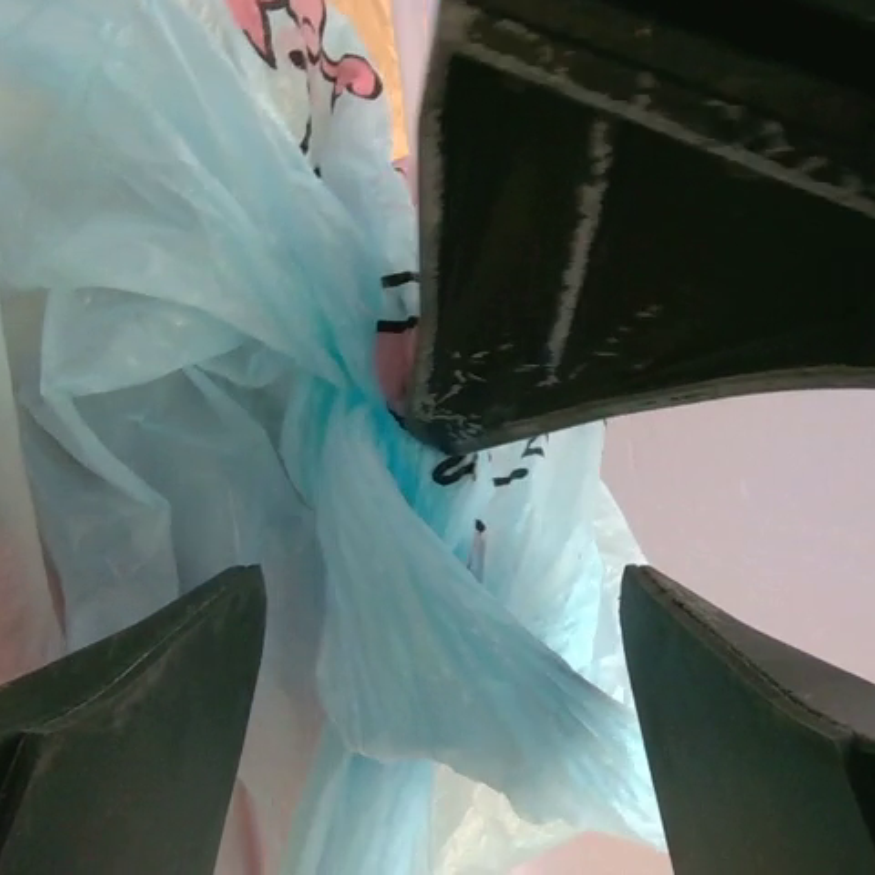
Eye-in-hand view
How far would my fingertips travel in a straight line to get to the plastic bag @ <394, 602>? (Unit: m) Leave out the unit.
0.01

